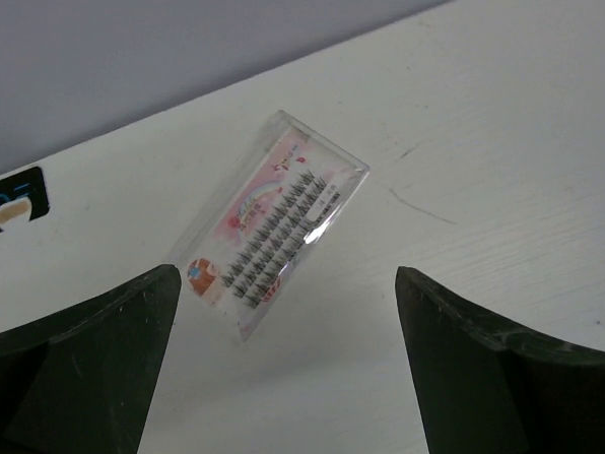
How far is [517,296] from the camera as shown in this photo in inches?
8.28

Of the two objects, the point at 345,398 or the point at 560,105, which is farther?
the point at 560,105

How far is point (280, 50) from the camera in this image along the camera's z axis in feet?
0.799

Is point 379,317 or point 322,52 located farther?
point 322,52

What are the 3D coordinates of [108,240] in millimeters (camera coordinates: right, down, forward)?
(-119, 8, 242)

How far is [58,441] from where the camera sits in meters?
0.078

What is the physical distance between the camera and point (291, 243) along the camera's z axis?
0.229 metres

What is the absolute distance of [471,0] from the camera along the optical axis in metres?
0.250

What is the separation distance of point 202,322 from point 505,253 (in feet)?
0.564

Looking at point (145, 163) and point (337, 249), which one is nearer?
point (337, 249)

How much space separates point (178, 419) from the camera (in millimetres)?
215

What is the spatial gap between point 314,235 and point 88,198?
0.145 m

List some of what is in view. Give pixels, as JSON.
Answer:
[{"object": "flat clear packet", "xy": [272, 238]}]

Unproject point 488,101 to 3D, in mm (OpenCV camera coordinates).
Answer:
(110, -74, 235)

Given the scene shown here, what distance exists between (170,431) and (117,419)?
131 millimetres

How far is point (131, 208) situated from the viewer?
9.65 inches

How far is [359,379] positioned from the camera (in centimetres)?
21.0

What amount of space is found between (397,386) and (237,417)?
0.087 metres
